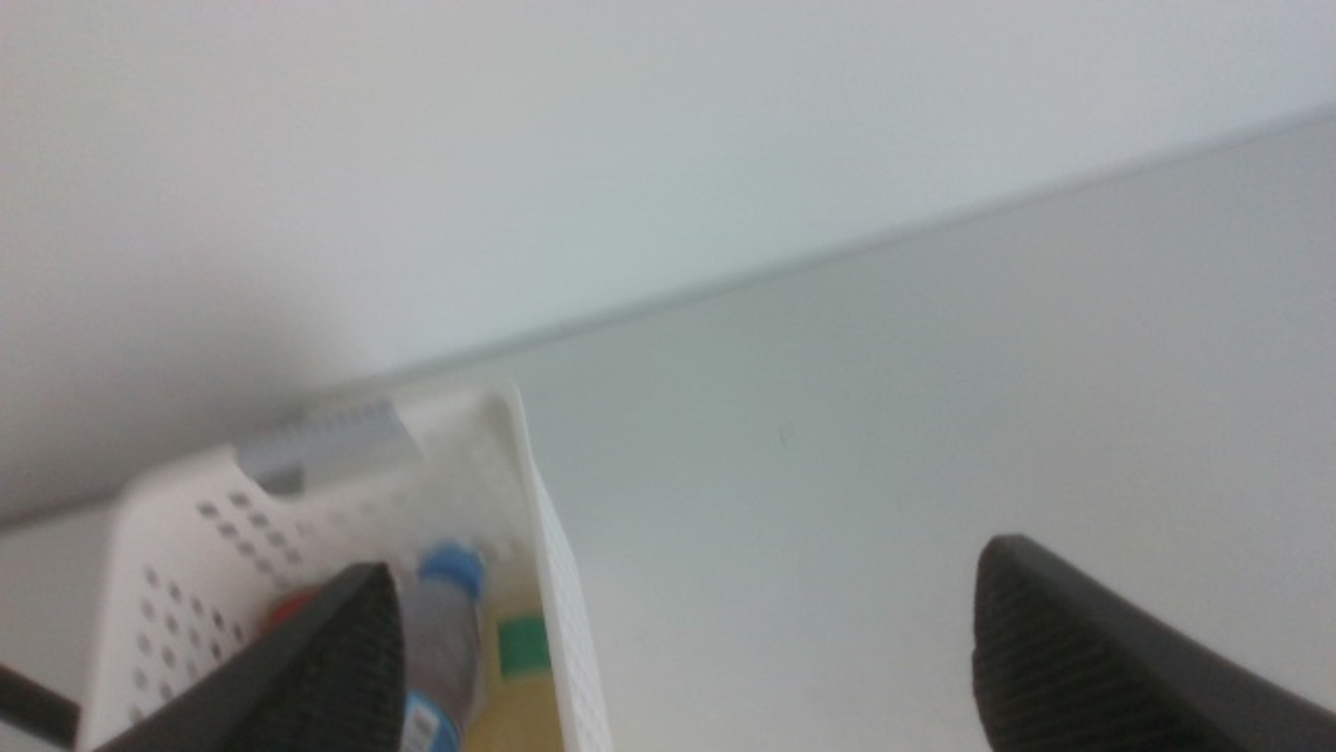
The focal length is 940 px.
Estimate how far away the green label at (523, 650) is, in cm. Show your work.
Physical span ≈ 2.9 cm
Opposite edges: (519, 617), (526, 675)
Apparent span = √((526 - 519)² + (675 - 617)²) = 58 px
Depth = focal length × physical span / apparent span = 940 × 2.9 / 58 = 47.0 cm
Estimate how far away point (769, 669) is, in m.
0.447
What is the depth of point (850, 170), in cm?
54.1
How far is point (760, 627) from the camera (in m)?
0.459
